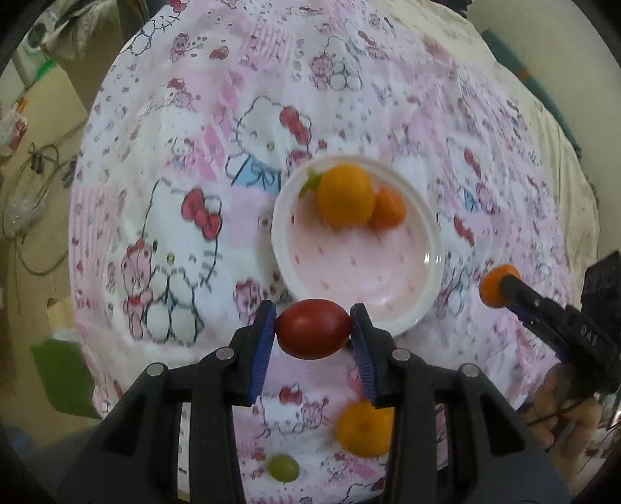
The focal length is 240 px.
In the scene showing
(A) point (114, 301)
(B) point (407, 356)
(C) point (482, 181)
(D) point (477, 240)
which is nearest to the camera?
(B) point (407, 356)

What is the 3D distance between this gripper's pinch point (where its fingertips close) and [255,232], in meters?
0.111

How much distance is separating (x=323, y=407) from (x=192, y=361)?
13.1 centimetres

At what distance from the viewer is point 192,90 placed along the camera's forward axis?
20.9 centimetres

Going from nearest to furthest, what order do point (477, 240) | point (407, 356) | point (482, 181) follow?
point (407, 356)
point (477, 240)
point (482, 181)

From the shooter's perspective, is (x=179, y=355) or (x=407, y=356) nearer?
(x=407, y=356)

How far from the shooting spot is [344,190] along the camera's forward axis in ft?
0.675

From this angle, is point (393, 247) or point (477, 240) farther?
point (477, 240)

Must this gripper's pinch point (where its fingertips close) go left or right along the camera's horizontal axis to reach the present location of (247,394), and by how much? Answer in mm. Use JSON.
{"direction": "left", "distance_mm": 21}

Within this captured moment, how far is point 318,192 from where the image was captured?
22.2 cm

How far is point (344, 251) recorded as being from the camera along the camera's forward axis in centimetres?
24.9

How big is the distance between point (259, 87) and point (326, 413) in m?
0.383

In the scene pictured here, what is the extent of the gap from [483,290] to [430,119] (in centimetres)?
32.1

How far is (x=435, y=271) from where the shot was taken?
25.1 cm

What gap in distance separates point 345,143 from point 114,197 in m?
0.277

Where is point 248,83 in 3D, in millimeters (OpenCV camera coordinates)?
(-80, -211, 245)

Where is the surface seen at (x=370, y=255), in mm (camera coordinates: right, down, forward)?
(64, 7, 257)

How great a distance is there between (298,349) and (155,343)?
136 mm

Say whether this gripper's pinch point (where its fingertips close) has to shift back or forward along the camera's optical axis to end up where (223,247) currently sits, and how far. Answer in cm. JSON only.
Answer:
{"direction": "forward", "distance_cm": 6.9}

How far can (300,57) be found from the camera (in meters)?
0.292

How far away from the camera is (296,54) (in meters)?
0.291

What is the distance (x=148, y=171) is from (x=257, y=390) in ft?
0.688

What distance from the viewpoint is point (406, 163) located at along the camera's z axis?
11.83 inches

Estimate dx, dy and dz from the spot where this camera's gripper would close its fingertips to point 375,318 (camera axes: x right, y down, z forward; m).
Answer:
(0.064, 0.035, 0.096)

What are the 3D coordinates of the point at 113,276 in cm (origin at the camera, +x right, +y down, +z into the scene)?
(-18.3, 2.5, 16.3)

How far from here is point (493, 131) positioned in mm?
386

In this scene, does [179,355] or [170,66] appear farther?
[170,66]
